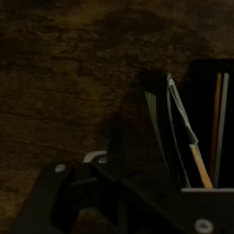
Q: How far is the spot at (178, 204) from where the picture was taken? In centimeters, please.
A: Around 8 cm.
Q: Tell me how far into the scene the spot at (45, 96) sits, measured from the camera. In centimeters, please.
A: 23 cm from the camera.
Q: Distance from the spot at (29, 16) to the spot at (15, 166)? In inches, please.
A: About 6 in, straight-line.
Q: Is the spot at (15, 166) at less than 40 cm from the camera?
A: yes
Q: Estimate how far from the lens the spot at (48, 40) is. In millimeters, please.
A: Roughly 219 mm.
